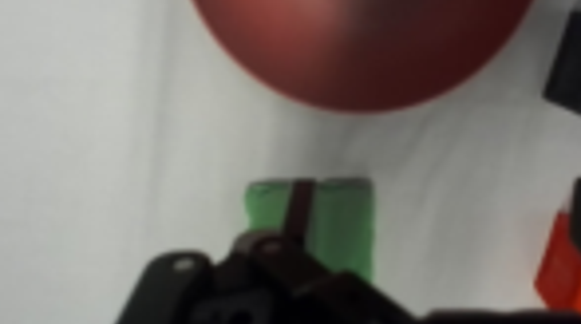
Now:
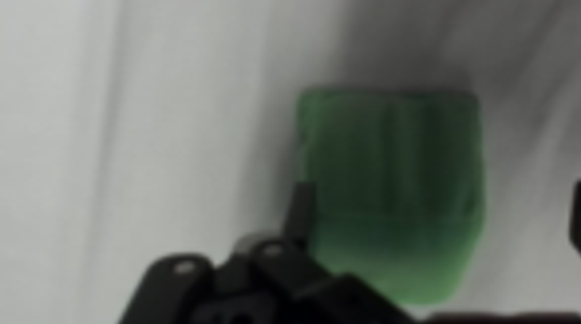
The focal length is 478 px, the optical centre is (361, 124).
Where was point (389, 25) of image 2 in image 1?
[307, 138]
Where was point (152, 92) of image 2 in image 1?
[143, 188]
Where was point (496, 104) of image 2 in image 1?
[387, 189]
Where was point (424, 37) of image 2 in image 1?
[333, 145]
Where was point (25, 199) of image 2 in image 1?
[57, 264]
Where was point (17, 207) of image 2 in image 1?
[52, 269]
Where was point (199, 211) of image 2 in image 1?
hidden
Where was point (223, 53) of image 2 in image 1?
[191, 160]
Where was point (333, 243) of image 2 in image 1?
hidden
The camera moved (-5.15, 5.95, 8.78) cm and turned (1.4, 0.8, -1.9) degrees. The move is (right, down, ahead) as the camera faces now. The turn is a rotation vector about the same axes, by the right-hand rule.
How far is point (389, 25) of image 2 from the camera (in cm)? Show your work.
Match in image 1: (307, 138)
Lens distortion: small
With the camera's turn undone = (307, 138) rotated by (-1.4, -0.8, 1.9) degrees = (300, 148)
Shift in y = 148 − 25 = 123 px
Pixels from centre = 148 − 124 = 24 px
Depth = (focal length × move down − pixels from centre × move ahead) ÷ shift = (478 × 5.95 − 24 × 8.78) ÷ 123 = (2844.1 − 210.72) ÷ 123 = 2633.38 ÷ 123 = 21.4 cm
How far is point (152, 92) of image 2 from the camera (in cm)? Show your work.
Match in image 1: (143, 188)
Lens distortion: small
With the camera's turn undone = (143, 188) rotated by (-1.4, -0.8, 1.9) degrees = (132, 193)
Shift in y = 193 − 92 = 101 px
Pixels from centre = 193 − 124 = 69 px
Depth = (focal length × move down − pixels from centre × move ahead) ÷ shift = (478 × 5.95 − 69 × 8.78) ÷ 101 = (2844.1 − 605.82) ÷ 101 = 2238.28 ÷ 101 = 22.2 cm
